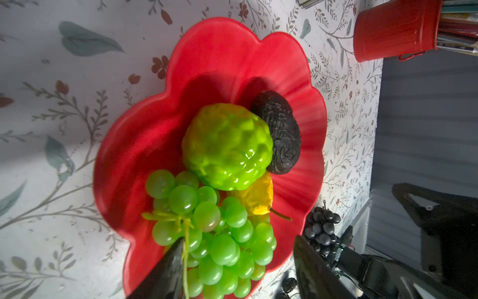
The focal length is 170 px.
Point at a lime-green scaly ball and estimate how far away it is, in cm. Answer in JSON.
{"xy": [228, 139], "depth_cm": 11.5}
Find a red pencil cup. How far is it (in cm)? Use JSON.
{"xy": [397, 27], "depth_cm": 29.1}
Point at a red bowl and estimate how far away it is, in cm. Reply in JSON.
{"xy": [224, 66], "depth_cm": 14.4}
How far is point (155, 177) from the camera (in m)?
0.109
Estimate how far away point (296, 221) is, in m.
0.236
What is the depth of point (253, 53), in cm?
14.5
